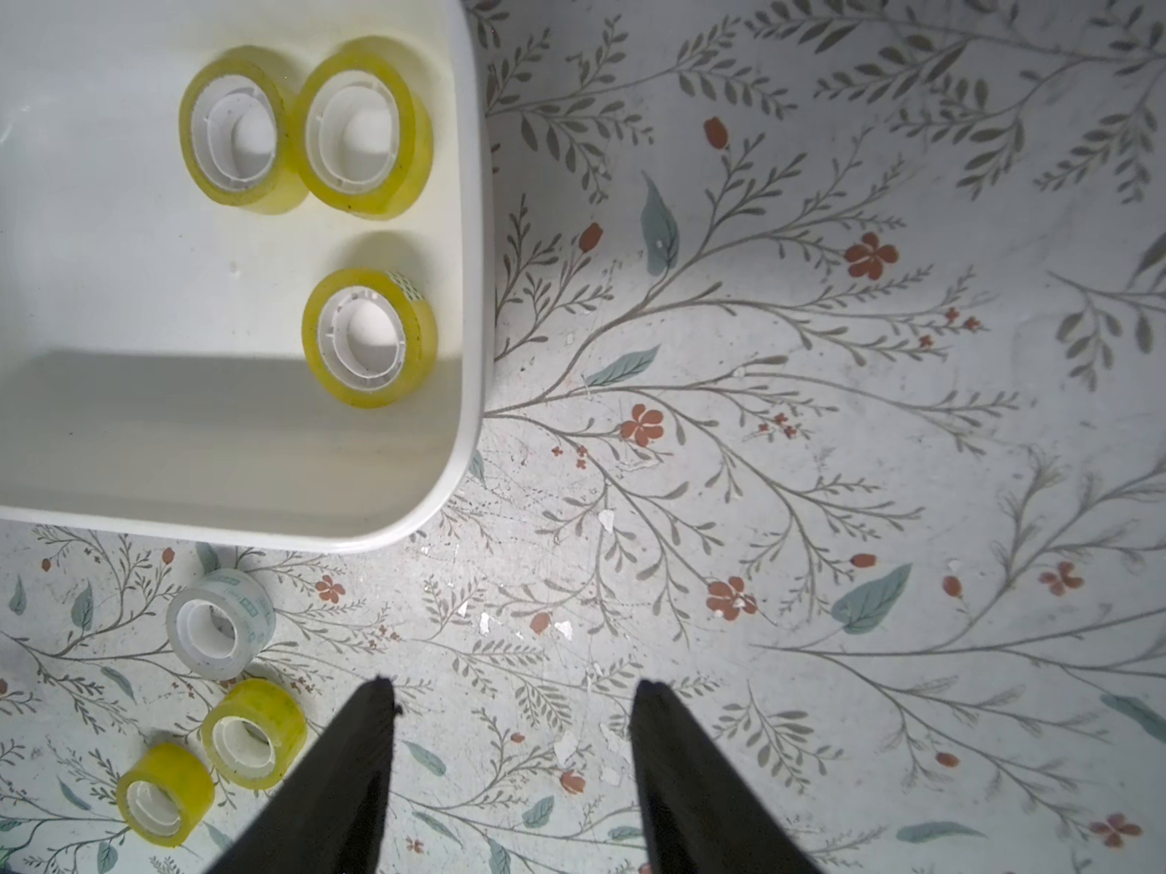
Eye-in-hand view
Set the gripper width for the yellow roll at x=167, y=787: how wide is it?
=> 4.6 cm
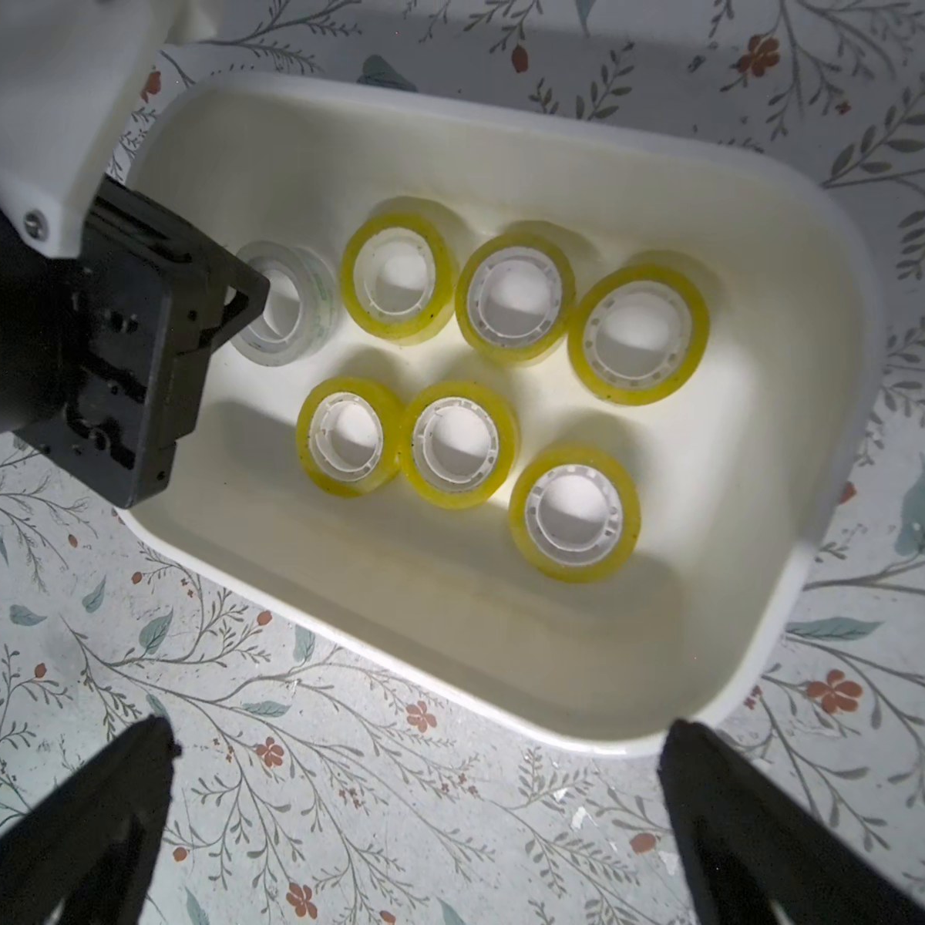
Set the gripper width for the yellow-tinted tape roll at x=576, y=550: how wide is it?
=> 4.8 cm
